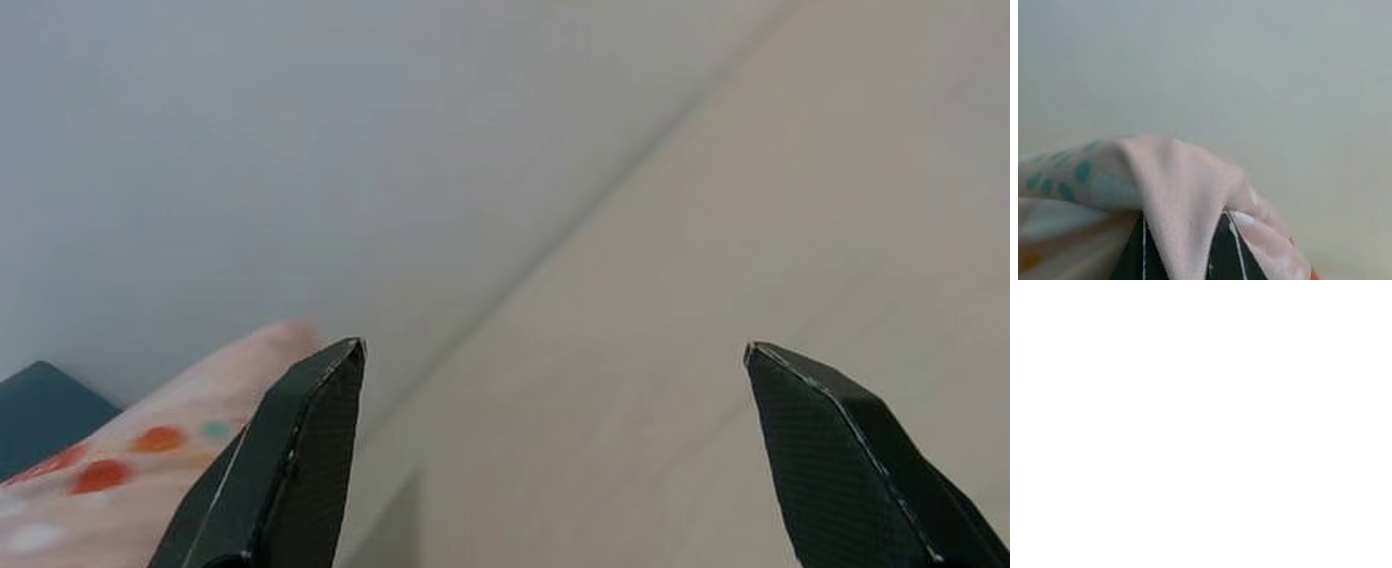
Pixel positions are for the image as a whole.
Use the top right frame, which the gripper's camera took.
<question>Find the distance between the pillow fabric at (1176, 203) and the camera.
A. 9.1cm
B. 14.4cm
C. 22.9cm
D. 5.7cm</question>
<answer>A</answer>
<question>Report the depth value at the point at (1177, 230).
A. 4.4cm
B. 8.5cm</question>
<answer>B</answer>
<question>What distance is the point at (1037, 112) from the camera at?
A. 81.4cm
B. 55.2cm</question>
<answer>A</answer>
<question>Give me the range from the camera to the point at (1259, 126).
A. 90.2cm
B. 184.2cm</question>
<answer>A</answer>
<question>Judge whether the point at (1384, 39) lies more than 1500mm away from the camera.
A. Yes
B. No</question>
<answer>B</answer>
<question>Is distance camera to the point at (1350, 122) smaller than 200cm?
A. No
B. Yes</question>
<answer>B</answer>
